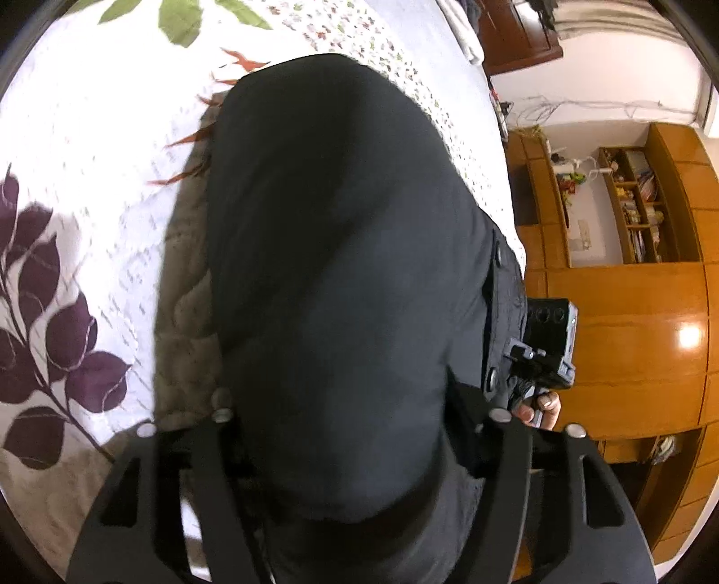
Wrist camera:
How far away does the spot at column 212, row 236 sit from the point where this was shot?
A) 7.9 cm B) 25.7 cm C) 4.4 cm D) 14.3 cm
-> A) 7.9 cm
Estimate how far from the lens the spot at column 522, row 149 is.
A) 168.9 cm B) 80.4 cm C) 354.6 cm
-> A) 168.9 cm
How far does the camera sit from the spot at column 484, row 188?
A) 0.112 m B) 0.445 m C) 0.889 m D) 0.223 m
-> B) 0.445 m
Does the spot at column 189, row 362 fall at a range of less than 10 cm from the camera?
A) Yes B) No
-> A) Yes
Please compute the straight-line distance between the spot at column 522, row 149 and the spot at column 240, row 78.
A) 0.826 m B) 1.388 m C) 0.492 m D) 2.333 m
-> D) 2.333 m
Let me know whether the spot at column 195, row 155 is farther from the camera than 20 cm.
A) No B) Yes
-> A) No
